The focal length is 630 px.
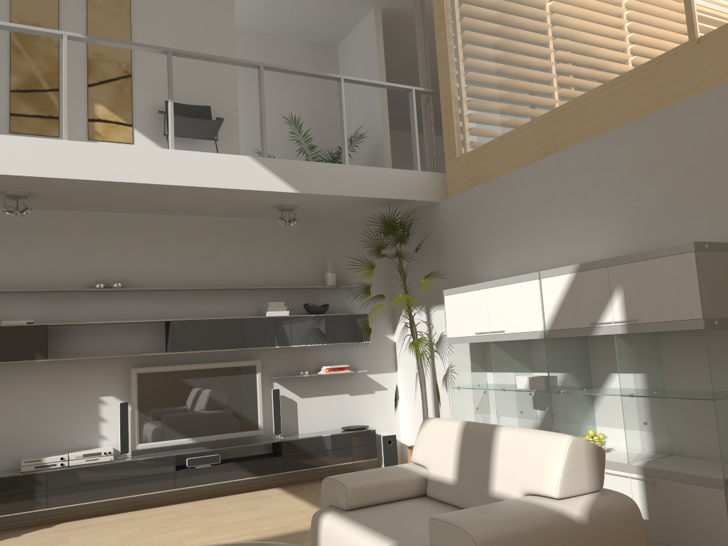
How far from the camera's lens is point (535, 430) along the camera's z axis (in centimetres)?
304

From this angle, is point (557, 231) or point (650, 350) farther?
point (557, 231)

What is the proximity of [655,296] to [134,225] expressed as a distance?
15.0ft

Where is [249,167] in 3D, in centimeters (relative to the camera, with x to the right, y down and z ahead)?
(-99, -91, 544)

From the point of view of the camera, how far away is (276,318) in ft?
20.4

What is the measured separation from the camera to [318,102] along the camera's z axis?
833cm

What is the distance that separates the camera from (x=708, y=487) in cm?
335

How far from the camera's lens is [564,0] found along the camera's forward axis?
4953mm

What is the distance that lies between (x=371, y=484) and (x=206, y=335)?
2.90m

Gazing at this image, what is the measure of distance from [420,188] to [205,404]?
9.65 feet

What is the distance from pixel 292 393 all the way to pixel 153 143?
112 inches

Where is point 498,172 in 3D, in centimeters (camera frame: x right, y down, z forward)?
(120, -90, 567)

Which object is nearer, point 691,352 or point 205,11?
point 691,352

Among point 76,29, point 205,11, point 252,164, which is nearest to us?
point 252,164

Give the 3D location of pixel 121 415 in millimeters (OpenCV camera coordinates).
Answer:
(-2152, 1267, 5606)

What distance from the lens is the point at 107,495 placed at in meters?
5.32

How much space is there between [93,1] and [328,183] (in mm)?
2947

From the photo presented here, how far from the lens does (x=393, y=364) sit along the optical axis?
7.07 metres

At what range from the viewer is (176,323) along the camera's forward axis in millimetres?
5768

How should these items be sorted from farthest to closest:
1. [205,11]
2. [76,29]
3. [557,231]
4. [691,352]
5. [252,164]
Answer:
1. [205,11]
2. [76,29]
3. [252,164]
4. [557,231]
5. [691,352]

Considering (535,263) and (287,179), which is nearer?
(535,263)

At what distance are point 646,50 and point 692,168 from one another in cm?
96

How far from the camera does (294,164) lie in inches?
222
